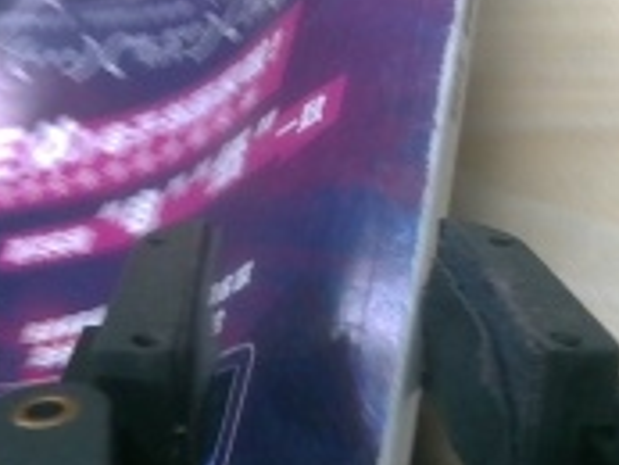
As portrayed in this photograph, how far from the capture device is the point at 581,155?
0.491 ft

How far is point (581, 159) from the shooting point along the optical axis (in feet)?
0.490

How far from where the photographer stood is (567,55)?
6.39 inches

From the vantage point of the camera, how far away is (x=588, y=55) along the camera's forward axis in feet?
0.526

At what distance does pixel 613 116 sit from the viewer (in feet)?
0.496

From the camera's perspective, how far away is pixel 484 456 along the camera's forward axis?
0.261ft

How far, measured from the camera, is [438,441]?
122 mm

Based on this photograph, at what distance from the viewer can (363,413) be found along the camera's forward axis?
87 millimetres

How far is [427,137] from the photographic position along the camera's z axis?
0.324 ft
